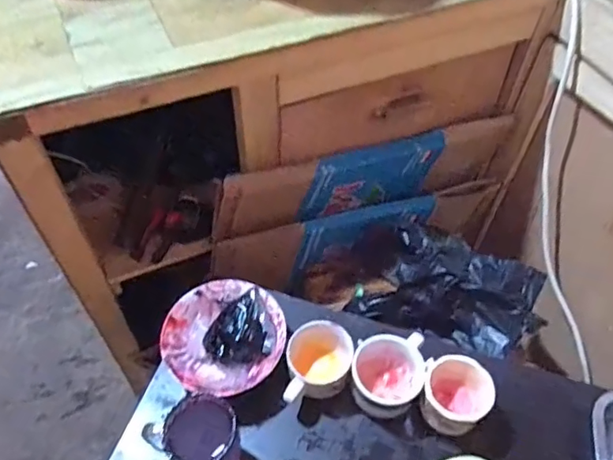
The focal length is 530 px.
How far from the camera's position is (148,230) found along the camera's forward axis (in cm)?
84.7

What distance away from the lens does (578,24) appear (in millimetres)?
745

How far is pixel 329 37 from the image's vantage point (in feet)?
2.18

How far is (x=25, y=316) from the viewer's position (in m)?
1.53

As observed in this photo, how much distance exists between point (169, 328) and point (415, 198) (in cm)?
47.1

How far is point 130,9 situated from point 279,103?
22.1cm

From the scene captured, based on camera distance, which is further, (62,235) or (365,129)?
(365,129)

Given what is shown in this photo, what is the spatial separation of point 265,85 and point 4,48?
0.31 m

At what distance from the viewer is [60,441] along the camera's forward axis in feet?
4.27

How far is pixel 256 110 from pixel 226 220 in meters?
0.17

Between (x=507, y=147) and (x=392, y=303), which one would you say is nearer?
(x=392, y=303)

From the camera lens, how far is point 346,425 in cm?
66.4

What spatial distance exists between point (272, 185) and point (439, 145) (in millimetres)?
294

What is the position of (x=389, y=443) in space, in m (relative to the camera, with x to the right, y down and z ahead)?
(0.102, 0.262, 0.652)

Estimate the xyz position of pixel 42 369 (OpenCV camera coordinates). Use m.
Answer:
(-0.694, 0.366, 1.393)

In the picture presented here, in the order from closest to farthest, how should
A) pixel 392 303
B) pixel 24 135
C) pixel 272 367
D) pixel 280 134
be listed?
pixel 24 135 < pixel 272 367 < pixel 280 134 < pixel 392 303

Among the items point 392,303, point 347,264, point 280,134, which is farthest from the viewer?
point 347,264

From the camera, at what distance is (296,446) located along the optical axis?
644 mm

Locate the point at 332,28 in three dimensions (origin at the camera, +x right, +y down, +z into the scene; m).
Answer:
(0.033, -0.253, 0.665)

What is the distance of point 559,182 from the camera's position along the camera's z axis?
2.898 ft

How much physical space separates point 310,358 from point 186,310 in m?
0.18

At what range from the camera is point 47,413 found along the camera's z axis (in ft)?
4.41

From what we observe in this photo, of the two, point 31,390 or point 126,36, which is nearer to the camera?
point 126,36
